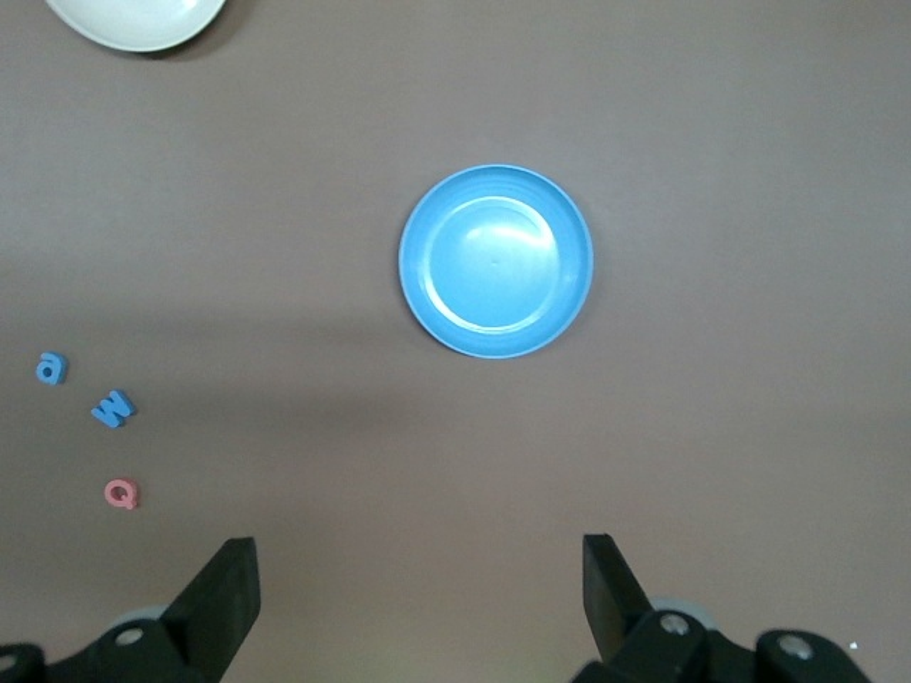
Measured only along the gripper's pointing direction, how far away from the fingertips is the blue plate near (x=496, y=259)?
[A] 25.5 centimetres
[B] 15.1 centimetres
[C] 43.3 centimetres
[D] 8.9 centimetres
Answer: C
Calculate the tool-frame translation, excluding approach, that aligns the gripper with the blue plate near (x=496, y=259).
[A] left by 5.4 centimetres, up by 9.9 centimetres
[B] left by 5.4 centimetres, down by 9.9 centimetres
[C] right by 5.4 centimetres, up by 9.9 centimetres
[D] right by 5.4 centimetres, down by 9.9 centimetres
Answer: C
